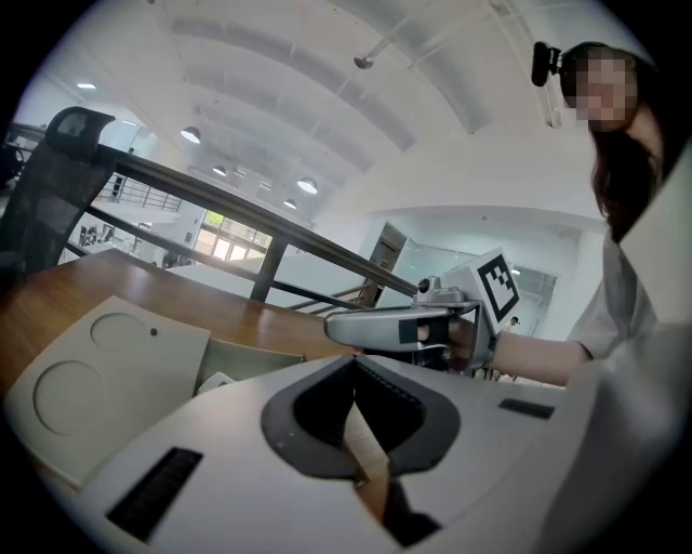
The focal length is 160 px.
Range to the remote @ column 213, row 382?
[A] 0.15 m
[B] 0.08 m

A

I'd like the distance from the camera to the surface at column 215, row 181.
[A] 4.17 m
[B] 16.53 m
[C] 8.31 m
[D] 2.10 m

A

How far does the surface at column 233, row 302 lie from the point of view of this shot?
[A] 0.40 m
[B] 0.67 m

A

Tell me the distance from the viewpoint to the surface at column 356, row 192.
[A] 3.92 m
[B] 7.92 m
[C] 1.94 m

A

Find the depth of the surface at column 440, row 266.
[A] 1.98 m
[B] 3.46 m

B

